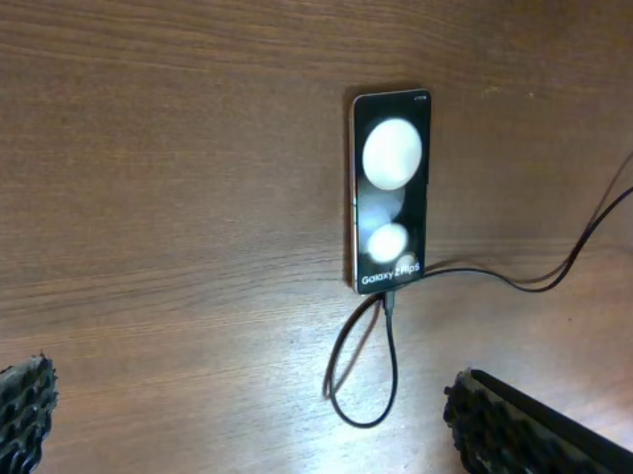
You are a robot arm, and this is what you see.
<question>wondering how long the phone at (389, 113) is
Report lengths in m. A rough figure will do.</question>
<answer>0.16 m</answer>
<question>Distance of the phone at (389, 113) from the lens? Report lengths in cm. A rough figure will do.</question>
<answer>33 cm</answer>
